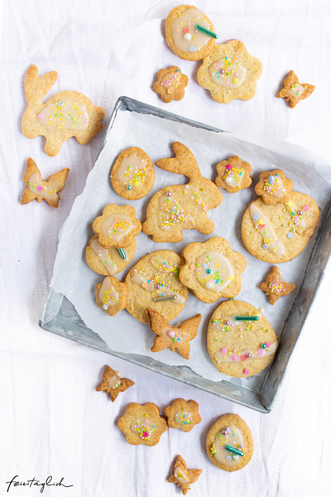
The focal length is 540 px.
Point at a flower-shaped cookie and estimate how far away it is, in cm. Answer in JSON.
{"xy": [229, 73], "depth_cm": 43.1}
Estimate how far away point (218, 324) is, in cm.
42.7
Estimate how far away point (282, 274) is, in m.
0.426
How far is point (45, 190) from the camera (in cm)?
43.8
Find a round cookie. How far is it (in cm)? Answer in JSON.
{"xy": [240, 339], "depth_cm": 42.8}
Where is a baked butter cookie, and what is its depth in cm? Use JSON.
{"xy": [181, 200], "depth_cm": 42.6}
